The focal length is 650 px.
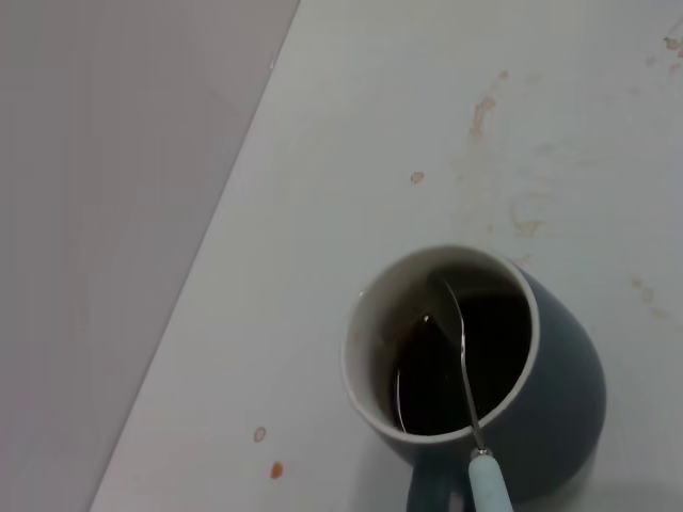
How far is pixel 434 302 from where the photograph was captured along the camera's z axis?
289 millimetres

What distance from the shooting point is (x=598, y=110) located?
352 millimetres

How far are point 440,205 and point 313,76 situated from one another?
18.7cm

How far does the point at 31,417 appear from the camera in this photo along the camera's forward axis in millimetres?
380

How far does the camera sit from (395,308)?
286 mm

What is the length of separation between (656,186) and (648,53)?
0.086 metres

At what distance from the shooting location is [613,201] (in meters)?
0.322

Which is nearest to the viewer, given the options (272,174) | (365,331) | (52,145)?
(365,331)

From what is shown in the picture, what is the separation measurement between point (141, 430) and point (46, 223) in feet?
0.474

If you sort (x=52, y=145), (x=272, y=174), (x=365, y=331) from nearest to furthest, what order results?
(x=365, y=331) → (x=52, y=145) → (x=272, y=174)

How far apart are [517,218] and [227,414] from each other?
203 mm

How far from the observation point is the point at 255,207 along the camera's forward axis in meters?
0.468

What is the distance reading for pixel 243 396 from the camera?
0.391 m

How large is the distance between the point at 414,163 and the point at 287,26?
0.737 ft

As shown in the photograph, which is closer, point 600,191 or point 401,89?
point 600,191

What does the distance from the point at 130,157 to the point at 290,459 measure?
0.722 ft

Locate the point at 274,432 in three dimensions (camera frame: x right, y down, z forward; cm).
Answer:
(-3.3, 9.8, 36.6)

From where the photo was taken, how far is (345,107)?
1.536 feet

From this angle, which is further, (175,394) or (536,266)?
(175,394)

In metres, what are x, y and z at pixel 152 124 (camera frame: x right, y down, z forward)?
(-0.123, -0.091, 0.441)

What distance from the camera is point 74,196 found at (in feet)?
1.299

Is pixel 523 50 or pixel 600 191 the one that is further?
pixel 523 50

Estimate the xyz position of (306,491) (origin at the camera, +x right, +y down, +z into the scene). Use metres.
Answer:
(-0.014, 0.120, 0.338)
